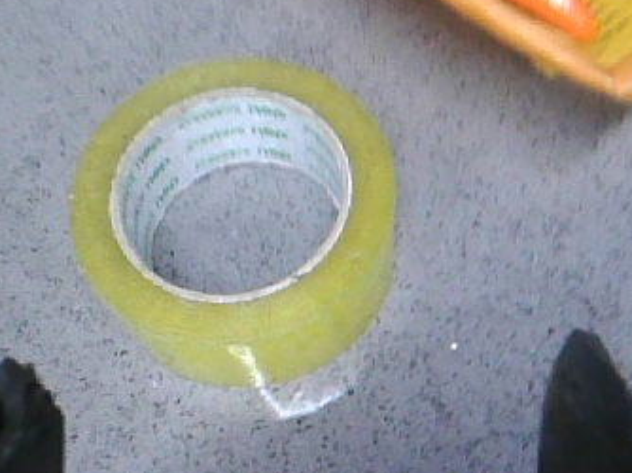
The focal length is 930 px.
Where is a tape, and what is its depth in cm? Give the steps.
Location: (210, 118)
Endpoints: (225, 385), (241, 62)
Apparent span = √((241 - 225)² + (385 - 62)²) = 323 px
Real span ≈ 11.4 cm
Distance from the camera = focal length · real span / apparent span = 930 · 11.4 / 323 = 32.8 cm
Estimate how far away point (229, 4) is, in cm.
40.5
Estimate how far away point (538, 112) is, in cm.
36.9
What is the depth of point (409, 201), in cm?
35.7
